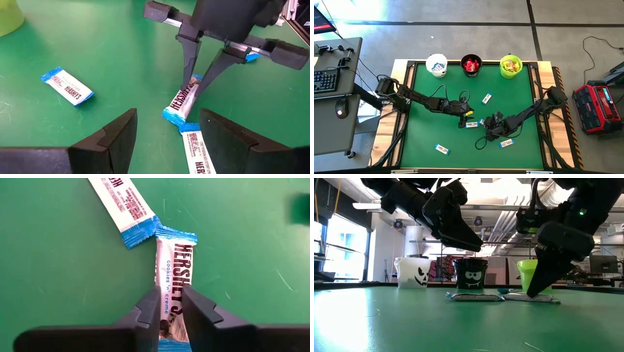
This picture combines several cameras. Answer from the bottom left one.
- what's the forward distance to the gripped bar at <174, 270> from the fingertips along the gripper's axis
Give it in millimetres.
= 7
